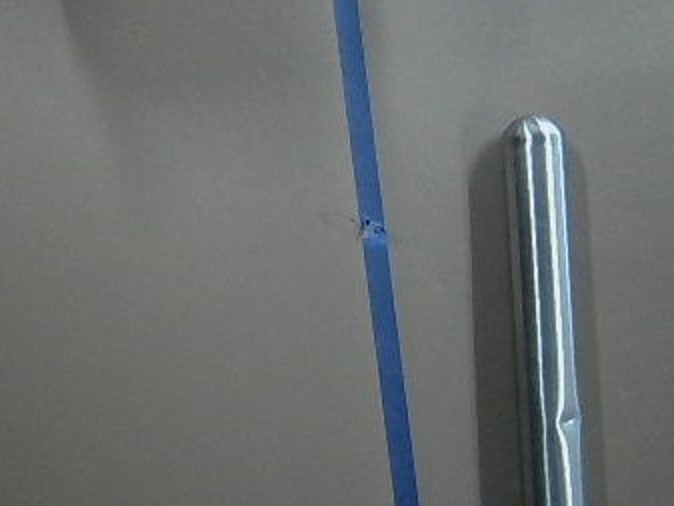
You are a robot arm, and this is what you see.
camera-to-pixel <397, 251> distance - 38.4 centimeters.
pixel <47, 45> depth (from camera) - 36.0 centimeters.
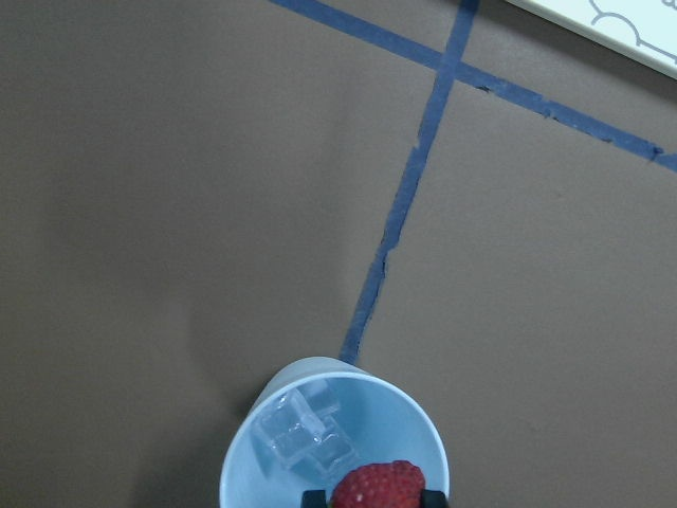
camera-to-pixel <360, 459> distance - 23.6 centimeters.
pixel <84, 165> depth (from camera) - 23.3 centimeters.
